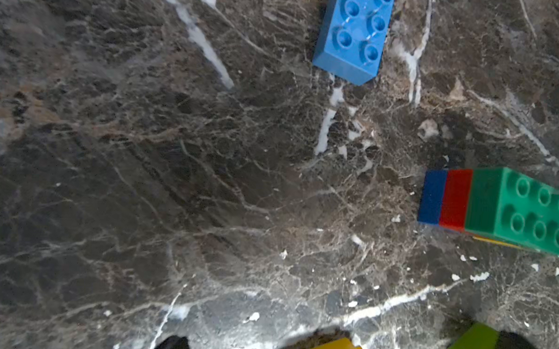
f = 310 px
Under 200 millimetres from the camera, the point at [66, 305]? Yes.
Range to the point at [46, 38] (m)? 0.15
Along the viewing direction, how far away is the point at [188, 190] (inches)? 6
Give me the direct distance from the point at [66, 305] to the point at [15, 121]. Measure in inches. 3
